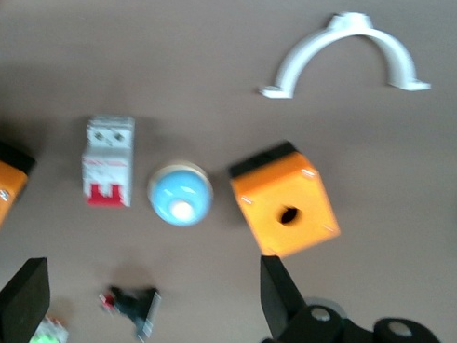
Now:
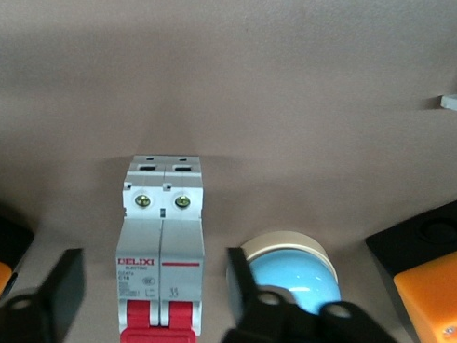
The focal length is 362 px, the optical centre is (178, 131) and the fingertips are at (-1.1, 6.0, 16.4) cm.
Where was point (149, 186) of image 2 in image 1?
[102, 128]
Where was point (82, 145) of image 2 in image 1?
[65, 108]
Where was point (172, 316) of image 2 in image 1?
[113, 191]
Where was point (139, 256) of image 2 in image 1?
[95, 159]
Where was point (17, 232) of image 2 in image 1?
[27, 158]
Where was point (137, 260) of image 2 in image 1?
[94, 161]
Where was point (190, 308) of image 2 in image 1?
[122, 188]
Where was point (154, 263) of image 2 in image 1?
[103, 164]
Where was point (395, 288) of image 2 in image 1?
[230, 185]
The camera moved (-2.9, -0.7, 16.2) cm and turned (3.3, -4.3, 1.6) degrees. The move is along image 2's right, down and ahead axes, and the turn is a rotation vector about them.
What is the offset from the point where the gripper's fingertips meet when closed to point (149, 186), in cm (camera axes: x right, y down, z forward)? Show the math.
Match in image 1: (102, 128)
Lens distortion: small
Without the rotation = (102, 128) rotated by (-3.3, 4.3, -1.6) degrees = (130, 151)
Shift in y = 151 − 186 = -35 px
Pixels from centre = 151 − 131 = 20 px
Depth = (focal length × move down − pixels from centre × move ahead) / shift = (362 × (-0.7) − 20 × 16.2) / (-35) = (-253.4 − 324) / (-35) = -577.4 / (-35) = 16.5 cm
Right of the camera = (x − centre x) × depth / focal length = (149 − 178) × 16.5 / 362 = -1.3 cm
Down from the camera = (y − centre y) × depth / focal length = (186 − 131) × 16.5 / 362 = 2.5 cm
Offset = (right, down, depth) − fingertips = (-1.3, 2.5, 16.5) − (-1.1, 6.0, 16.4) = (-0.2, -3.5, 0.1) cm
Between the fingers? no
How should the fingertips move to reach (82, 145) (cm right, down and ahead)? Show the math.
Match in image 1: (65, 108)
Lens distortion: small
Without the rotation = (65, 108) rotated by (-3.3, 4.3, -1.6) degrees = (94, 132)
Shift in y = 132 − 145 = -13 px
Pixels from centre = 132 − 131 = 1 px
Depth = (focal length × move down − pixels from centre × move ahead) / shift = (362 × (-0.7) − 1 × 16.2) / (-13) = (-253.4 − 16.2) / (-13) = -269.6 / (-13) = 20.7 cm
Right of the camera = (x − centre x) × depth / focal length = (82 − 178) × 20.7 / 362 = -5.5 cm
Down from the camera = (y − centre y) × depth / focal length = (145 − 131) × 20.7 / 362 = 0.8 cm
Offset = (right, down, depth) − fingertips = (-5.5, 0.8, 20.7) − (-1.1, 6.0, 16.4) = (-4.4, -5.2, 4.3) cm
Between the fingers? no
